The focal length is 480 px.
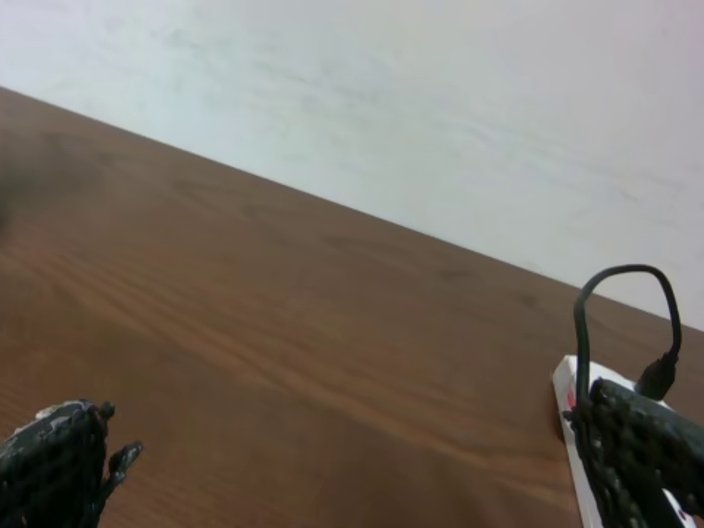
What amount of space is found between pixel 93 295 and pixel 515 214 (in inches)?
18.66

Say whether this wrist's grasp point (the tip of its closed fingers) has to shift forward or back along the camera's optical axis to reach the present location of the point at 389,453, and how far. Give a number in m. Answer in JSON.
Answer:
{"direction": "forward", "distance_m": 0.212}

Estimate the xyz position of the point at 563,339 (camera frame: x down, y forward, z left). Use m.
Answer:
(0.076, 0.489, -0.213)

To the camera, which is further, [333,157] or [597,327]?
[333,157]

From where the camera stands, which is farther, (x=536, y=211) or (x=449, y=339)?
(x=536, y=211)

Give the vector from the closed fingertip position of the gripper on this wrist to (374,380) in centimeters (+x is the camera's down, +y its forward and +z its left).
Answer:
(5.4, 26.9, -2.2)

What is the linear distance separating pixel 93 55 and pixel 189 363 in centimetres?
53.2

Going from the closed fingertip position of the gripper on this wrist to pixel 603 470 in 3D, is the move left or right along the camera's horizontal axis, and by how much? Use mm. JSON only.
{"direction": "right", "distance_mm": 48}

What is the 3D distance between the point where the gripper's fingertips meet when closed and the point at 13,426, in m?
0.248

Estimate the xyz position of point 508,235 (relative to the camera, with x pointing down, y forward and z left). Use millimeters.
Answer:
(-36, 609, -196)

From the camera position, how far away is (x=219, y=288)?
1.351 feet

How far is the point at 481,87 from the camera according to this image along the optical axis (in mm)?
544

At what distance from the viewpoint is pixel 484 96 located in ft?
1.794

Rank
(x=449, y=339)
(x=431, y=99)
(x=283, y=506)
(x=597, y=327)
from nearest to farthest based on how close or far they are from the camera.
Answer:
(x=283, y=506) < (x=449, y=339) < (x=597, y=327) < (x=431, y=99)

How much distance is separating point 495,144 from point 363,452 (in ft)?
1.325

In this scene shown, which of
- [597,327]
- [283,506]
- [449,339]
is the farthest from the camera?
[597,327]

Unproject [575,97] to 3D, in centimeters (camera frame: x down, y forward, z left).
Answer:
(-18.1, 52.6, -24.3)

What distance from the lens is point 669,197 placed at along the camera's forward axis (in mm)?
547

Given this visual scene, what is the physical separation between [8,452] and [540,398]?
395 mm

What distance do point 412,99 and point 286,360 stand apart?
1.182 ft

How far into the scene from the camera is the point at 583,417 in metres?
0.091

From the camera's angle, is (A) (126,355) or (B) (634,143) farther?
(B) (634,143)

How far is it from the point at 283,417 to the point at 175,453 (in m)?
0.071

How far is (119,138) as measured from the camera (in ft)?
2.102

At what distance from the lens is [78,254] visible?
0.400 metres

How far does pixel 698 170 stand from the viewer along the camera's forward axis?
53.0cm

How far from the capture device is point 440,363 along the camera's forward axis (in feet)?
1.322
